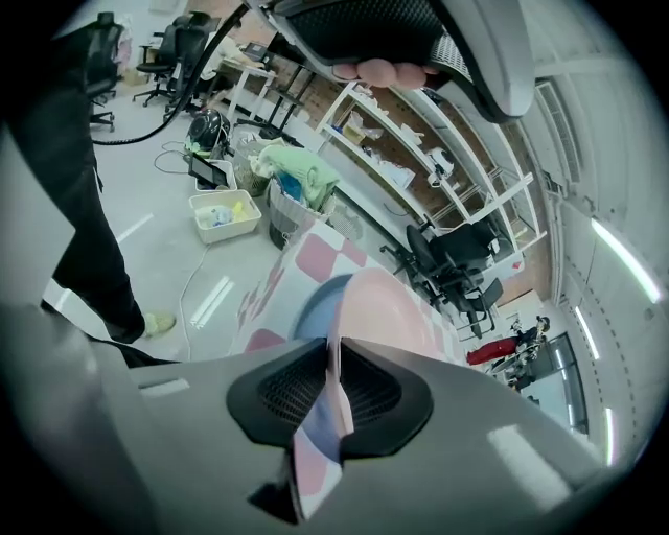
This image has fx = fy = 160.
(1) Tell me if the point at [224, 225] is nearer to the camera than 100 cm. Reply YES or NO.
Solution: YES
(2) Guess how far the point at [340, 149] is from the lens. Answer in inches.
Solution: about 74.5 in
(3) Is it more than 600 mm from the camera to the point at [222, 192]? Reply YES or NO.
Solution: YES
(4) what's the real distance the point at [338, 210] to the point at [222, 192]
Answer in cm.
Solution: about 80.3 cm
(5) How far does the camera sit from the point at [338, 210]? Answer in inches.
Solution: about 46.7 in
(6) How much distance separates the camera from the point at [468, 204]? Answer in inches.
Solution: about 71.7 in
